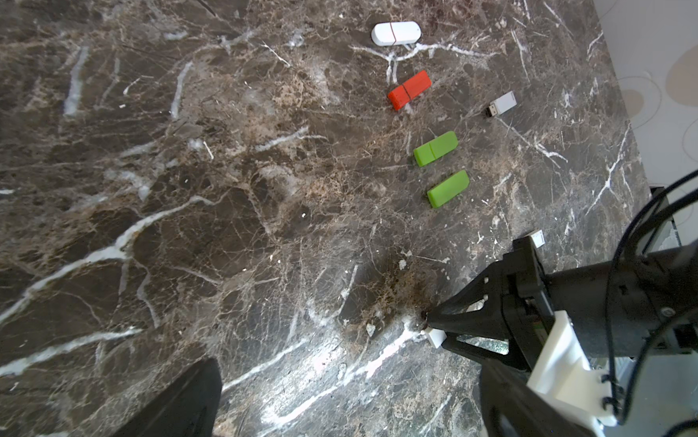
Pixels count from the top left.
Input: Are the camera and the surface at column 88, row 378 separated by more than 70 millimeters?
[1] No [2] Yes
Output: [2]
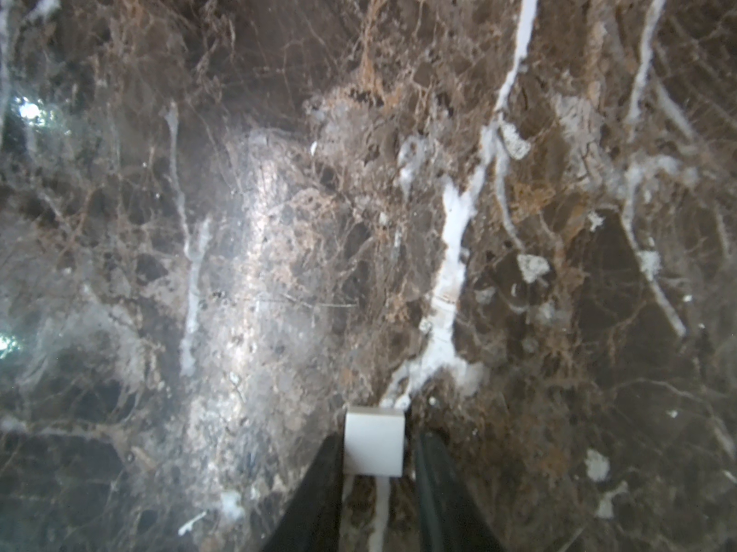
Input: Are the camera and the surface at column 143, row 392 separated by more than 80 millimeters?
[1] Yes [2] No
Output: [1]
